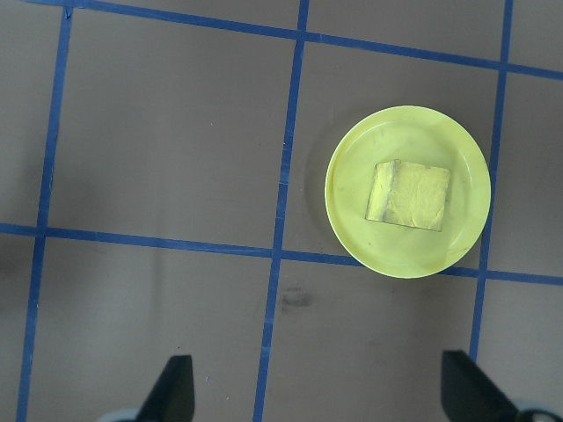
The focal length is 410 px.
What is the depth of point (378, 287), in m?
0.451
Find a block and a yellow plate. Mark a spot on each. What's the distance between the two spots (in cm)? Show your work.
Block: at (407, 195), depth ≈ 39.0 cm
Yellow plate: at (411, 134), depth ≈ 45.0 cm
Offset across the image ≈ 7.4 cm
Depth offset = 45.0 - 39.0 = 6.0 cm
Distance = √(offset across the image² + depth offset²) = √(7.4² + 6.0²) = 9.5 cm
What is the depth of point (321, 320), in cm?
44.5
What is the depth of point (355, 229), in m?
0.445
